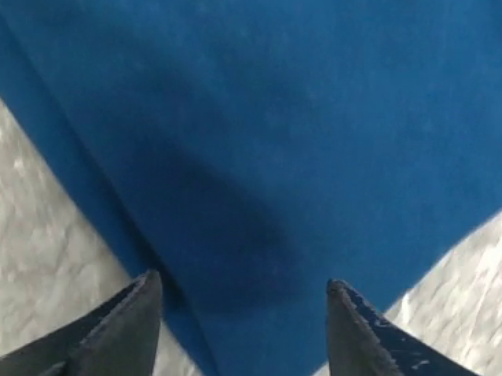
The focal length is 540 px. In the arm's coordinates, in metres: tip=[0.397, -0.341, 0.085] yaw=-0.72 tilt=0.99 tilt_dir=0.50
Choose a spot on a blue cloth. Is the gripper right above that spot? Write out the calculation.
Blue cloth: pixel (283, 92)
Where the gripper would land: (177, 275)
Offset right in the picture ≈ 0.042 m
Offset up in the picture ≈ 0.073 m
Picture right, in the arm's axes = (cos(yaw), sin(yaw)) = (cos(-0.72), sin(-0.72)) = (0.752, -0.659)
Picture up, in the arm's axes = (-sin(yaw), cos(yaw)) = (0.659, 0.752)
Move = offset right · picture right + offset up · picture up = 0.042 · (0.752, -0.659) + 0.073 · (0.659, 0.752) = (0.080, 0.027) m
Goal = tip + move = (0.397, -0.341) + (0.080, 0.027) = (0.477, -0.314) m
Length of the move = √(0.080² + 0.027²) = 0.084 m
Lined up (within 0.02 m)? 0.084 ≥ 0.02, so no
